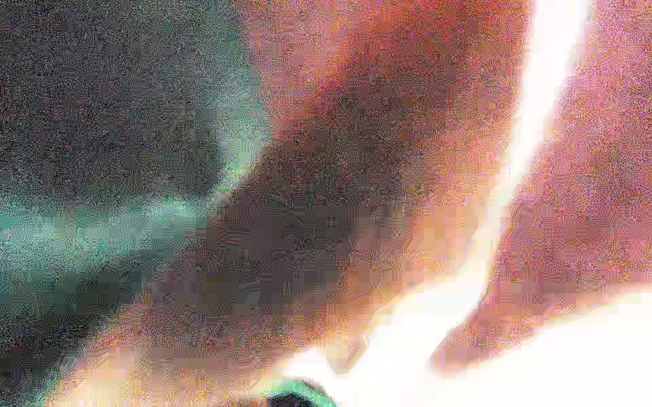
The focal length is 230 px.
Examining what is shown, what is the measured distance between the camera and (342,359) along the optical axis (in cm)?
5.1

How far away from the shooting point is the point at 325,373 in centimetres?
5.0

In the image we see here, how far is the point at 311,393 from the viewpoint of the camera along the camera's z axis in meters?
0.05

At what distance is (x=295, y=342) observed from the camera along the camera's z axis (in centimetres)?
4.7

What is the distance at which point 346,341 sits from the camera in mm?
51
